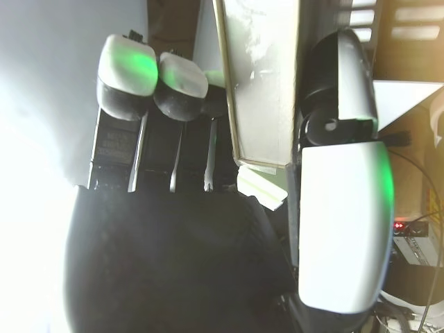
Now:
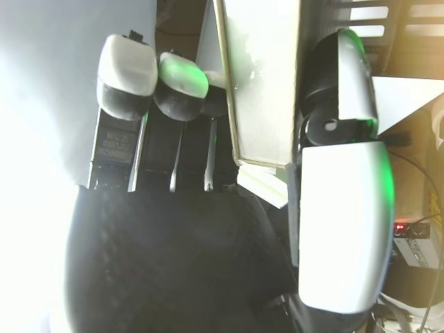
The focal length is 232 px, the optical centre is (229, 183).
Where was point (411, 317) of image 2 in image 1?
[413, 315]
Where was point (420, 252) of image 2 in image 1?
[420, 250]
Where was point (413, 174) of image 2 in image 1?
[412, 172]
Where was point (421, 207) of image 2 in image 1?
[419, 205]
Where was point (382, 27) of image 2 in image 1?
[369, 31]
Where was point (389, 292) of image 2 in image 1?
[390, 290]
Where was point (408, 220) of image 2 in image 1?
[407, 219]
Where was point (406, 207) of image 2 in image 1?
[404, 206]
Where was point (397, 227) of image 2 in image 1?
[396, 225]
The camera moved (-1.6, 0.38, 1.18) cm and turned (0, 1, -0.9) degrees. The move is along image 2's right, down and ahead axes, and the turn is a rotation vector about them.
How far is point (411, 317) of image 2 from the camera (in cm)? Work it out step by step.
In image 1: (413, 315)
Lens distortion: too large to triangulate
Depth by eye ≈ 89.8 cm
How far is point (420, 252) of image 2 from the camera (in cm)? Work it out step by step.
In image 1: (420, 250)
Lens distortion: too large to triangulate
Depth by eye ≈ 68.1 cm
